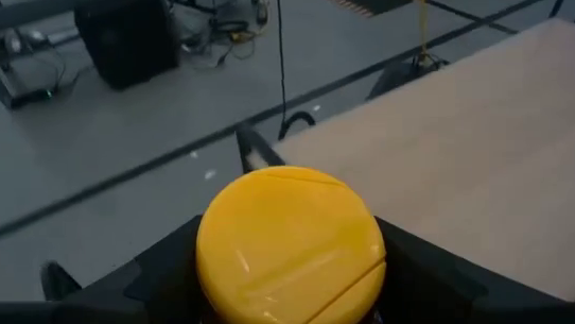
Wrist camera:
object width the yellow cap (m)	0.05
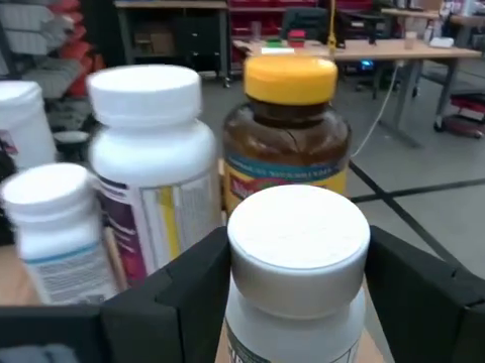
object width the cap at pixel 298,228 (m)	0.04
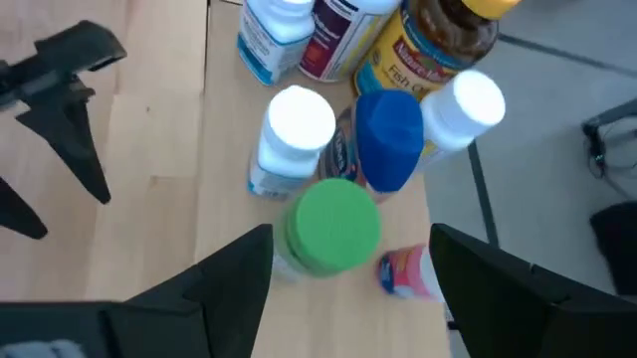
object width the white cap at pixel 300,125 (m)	0.04
